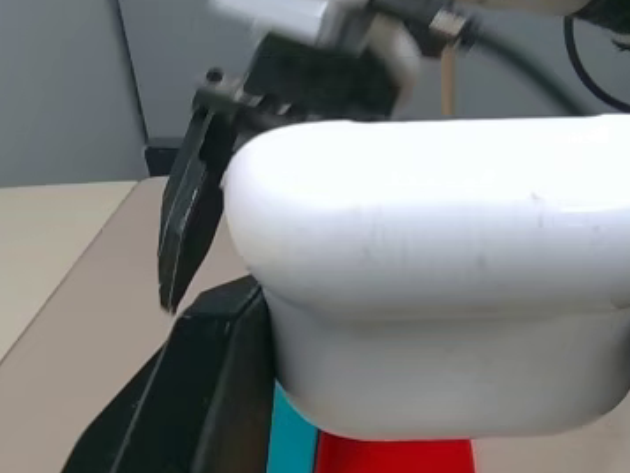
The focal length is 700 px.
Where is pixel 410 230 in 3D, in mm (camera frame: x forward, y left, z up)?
(72, -10, 1)

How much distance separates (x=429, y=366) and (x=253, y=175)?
0.106ft

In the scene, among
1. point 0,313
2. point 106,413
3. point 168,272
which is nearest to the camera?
point 106,413

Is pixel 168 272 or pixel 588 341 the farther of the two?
pixel 168 272

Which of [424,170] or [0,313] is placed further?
[0,313]

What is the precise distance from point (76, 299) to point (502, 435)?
0.455 m

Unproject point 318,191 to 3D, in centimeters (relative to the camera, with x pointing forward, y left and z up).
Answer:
(7.4, -0.1, 0.5)

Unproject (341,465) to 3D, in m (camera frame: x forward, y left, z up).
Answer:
(0.319, -0.013, -0.106)

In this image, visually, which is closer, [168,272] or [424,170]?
[424,170]

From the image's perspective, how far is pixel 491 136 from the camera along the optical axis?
0.076m

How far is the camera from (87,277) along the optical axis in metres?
0.533

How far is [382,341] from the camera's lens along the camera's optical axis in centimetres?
8.5

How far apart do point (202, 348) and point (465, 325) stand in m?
0.031

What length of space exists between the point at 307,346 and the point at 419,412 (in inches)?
0.68

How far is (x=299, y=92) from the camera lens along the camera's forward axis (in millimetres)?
233

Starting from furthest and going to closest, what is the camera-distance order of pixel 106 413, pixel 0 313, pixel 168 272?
pixel 0 313
pixel 168 272
pixel 106 413

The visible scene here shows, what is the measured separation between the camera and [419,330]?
0.084 m

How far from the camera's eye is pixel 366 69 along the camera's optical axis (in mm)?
241

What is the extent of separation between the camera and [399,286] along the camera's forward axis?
0.074m

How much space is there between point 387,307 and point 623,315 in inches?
1.15

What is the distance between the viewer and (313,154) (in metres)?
0.078

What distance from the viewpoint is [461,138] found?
7.6 centimetres

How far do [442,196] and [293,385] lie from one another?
0.037 metres
